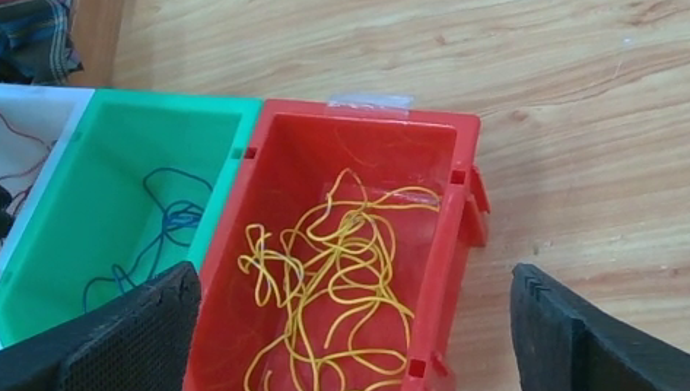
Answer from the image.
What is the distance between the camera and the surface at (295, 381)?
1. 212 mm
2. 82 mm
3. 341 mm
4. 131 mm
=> 3
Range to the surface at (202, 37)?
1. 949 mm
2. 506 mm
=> 2
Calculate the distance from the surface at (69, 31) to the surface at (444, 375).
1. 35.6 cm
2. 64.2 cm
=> 1
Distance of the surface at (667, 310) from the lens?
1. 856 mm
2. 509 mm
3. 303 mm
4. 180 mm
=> 3
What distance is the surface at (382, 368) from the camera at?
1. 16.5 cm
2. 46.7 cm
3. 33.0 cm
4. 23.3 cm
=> 3
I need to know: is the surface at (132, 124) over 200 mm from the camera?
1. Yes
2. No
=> 1
